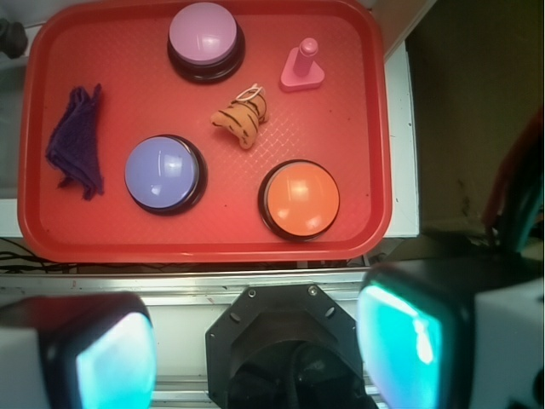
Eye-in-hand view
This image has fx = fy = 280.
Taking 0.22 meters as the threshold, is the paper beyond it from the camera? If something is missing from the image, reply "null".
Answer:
null
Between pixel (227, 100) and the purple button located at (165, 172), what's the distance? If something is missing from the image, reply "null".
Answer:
0.109 meters.
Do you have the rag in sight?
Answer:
Yes.
